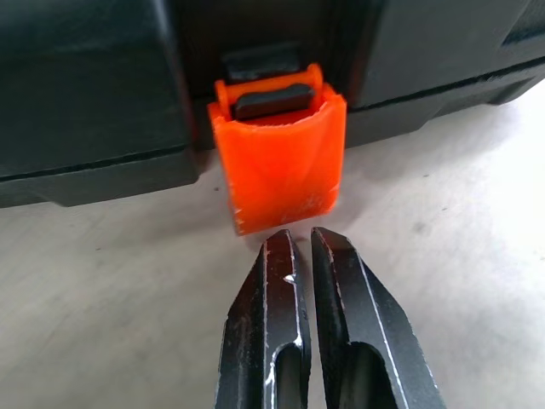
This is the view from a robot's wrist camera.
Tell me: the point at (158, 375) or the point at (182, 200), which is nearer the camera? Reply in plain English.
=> Looking at the point at (158, 375) and the point at (182, 200), what sits nearer the lens is the point at (158, 375).
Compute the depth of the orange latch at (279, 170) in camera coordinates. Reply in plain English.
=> The estimated depth of the orange latch at (279, 170) from the camera is 81 millimetres.
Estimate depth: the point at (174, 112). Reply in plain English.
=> The range from the camera to the point at (174, 112) is 71 millimetres.
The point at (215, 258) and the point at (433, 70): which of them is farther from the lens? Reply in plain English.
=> In this photo, of the point at (215, 258) and the point at (433, 70), the more distant one is the point at (215, 258).
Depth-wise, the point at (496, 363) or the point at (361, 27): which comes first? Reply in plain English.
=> Comparing the point at (496, 363) and the point at (361, 27), the smaller distance from the camera belongs to the point at (361, 27).
